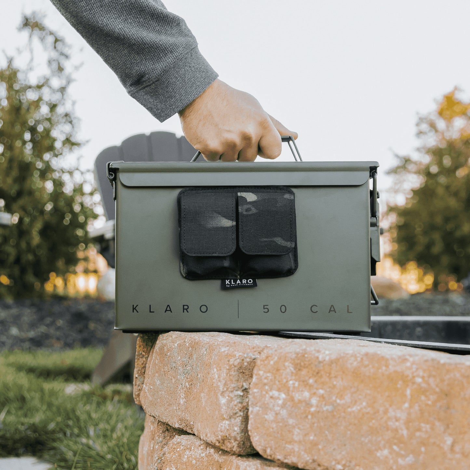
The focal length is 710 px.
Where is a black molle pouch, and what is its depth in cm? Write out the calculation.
Position in the image: (237, 232)
Endpoints: (179, 232), (295, 232)
Apparent span = 295 - 179 = 116 px
Actual span ≈ 12.7 cm
Depth = focal length · actual span / apparent span = 710 · 12.7 / 116 = 77.7 cm
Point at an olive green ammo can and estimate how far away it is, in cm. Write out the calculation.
Position in the image: (233, 244)
Endpoints: (117, 246), (378, 246)
Apparent span = 378 - 117 = 261 px
Actual span ≈ 29.2 cm
Depth = focal length · actual span / apparent span = 710 · 29.2 / 261 = 79.4 cm
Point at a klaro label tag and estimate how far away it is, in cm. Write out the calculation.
Position in the image: (238, 283)
Endpoints: (221, 284), (255, 282)
Apparent span = √((255 - 221)² + (284 - 282)²) = 34 px
Actual span ≈ 3.8 cm
Depth = focal length · actual span / apparent span = 710 · 3.8 / 34 = 79.4 cm
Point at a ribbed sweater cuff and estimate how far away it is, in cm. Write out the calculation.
Position in the image: (177, 85)
Endpoints: (144, 107), (208, 63)
Apparent span = √((208 - 144)² + (107 - 63)²) = 78 px
Actual span ≈ 8.4 cm
Depth = focal length · actual span / apparent span = 710 · 8.4 / 78 = 76.5 cm
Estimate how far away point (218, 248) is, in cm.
77.8
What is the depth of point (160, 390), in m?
0.808
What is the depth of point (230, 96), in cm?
79.1
